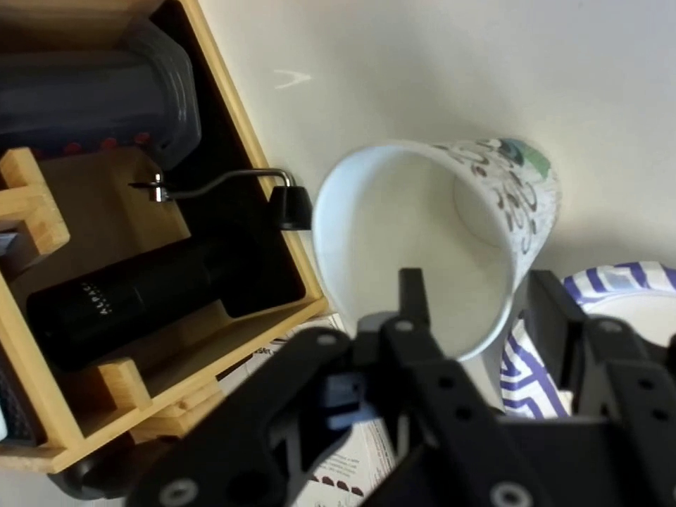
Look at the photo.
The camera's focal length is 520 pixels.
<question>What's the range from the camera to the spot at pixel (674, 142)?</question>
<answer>0.219 m.</answer>
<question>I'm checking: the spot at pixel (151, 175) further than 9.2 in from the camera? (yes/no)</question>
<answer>Yes.</answer>
